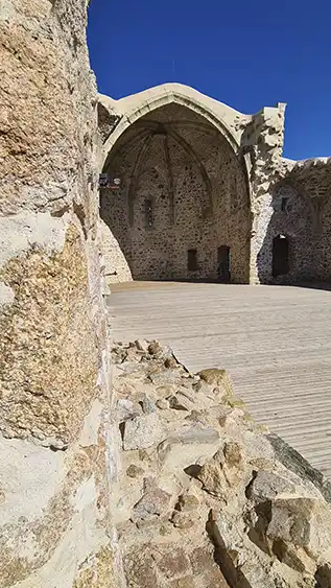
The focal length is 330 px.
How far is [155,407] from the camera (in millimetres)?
1966

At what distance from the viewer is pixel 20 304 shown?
623mm

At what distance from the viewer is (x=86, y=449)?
31.3 inches

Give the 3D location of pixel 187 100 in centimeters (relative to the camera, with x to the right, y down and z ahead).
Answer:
(70, -624, 1091)

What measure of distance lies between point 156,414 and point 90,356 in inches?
45.4

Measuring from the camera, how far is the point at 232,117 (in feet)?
36.9

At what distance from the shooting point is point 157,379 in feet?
8.27

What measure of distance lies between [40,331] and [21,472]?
28cm

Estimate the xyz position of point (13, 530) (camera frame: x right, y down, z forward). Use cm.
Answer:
(-28, 44, 60)

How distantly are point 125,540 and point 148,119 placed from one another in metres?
13.2

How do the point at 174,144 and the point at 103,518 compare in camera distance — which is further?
the point at 174,144

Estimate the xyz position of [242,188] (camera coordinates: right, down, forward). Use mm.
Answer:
(2638, -3599, 11474)

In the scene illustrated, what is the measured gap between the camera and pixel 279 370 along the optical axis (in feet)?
11.4

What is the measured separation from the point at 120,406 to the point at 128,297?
22.2 ft

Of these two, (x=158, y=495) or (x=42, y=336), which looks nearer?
(x=42, y=336)

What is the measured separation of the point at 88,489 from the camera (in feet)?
2.54

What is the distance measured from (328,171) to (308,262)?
3200mm

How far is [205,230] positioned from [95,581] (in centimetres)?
1404

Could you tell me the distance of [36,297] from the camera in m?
0.64

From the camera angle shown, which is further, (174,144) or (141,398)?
(174,144)

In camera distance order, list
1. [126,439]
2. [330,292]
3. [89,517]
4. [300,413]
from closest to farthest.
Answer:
1. [89,517]
2. [126,439]
3. [300,413]
4. [330,292]

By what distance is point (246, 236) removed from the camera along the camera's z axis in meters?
11.5

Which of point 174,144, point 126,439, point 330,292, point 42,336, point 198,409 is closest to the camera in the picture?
point 42,336
